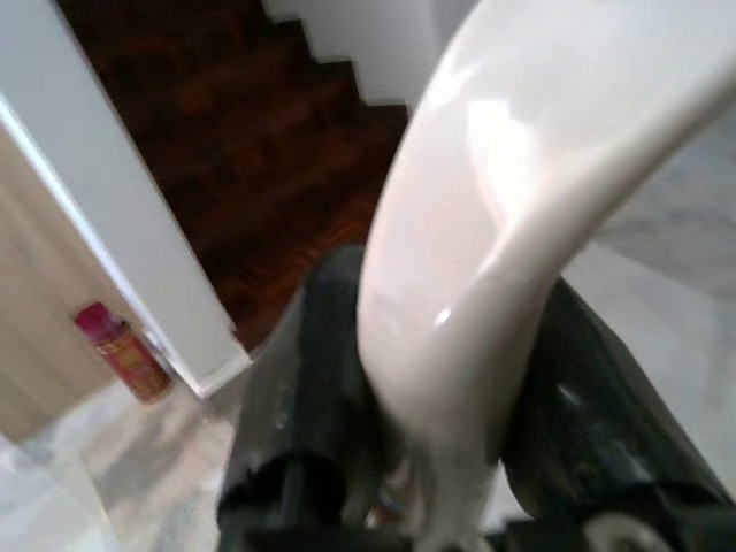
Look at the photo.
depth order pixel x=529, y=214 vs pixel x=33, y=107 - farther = pixel x=33, y=107
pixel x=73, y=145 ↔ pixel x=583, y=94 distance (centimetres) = 99
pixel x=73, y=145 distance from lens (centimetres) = 85
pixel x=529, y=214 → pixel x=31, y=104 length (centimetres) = 100
